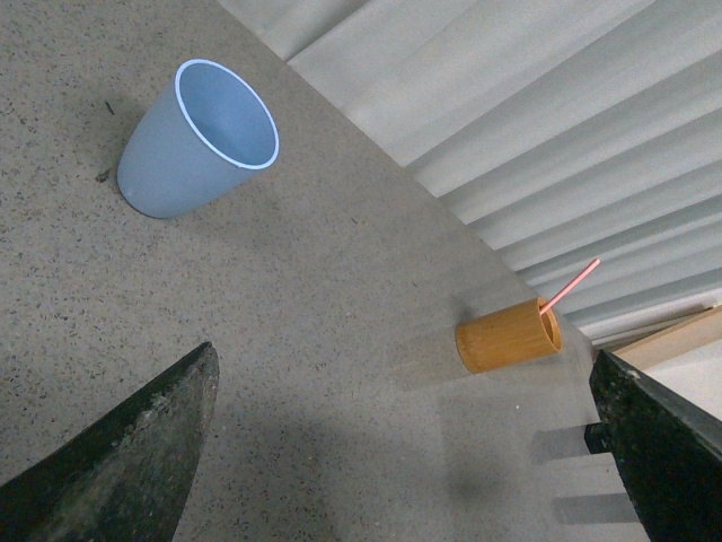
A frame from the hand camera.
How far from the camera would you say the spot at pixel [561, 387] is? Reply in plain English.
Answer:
Approximately 37.2 inches.
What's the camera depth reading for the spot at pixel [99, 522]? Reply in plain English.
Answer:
About 2.4 inches from the camera.
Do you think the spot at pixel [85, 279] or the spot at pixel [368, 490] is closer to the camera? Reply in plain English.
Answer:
The spot at pixel [85, 279] is in front.
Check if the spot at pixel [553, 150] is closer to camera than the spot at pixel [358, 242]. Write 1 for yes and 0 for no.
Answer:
0
